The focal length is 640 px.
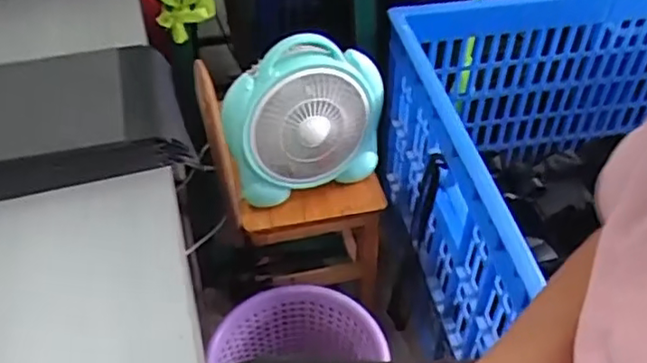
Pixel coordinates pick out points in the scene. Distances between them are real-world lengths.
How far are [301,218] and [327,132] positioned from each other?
0.14 m

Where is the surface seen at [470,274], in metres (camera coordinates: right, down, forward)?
(0.209, 0.133, 0.911)

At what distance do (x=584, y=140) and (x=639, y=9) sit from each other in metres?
0.29

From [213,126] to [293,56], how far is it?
144 mm

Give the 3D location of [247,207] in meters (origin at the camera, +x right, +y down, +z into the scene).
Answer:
(-0.115, 0.039, 0.961)

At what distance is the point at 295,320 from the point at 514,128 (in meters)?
0.59

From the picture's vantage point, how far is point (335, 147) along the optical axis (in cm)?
93.8

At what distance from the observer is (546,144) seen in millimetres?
1333

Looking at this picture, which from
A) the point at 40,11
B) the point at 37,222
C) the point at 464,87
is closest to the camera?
the point at 37,222

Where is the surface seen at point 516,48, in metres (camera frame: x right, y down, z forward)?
(0.352, -0.243, 1.167)

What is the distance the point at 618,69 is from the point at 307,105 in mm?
695

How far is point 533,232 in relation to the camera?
3.752 feet

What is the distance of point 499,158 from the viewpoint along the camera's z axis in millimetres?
1318

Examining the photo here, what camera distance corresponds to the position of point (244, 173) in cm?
91.6

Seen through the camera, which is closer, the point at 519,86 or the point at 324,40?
the point at 324,40

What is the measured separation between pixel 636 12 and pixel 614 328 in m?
1.01

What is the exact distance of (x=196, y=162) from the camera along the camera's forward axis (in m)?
0.63

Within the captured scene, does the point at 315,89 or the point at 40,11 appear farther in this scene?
the point at 315,89

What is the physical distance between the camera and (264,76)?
85.8 cm

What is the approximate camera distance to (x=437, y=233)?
1033 mm

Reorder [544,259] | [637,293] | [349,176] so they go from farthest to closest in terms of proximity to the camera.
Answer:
[544,259] > [349,176] > [637,293]

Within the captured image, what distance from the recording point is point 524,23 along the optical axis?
1131 millimetres
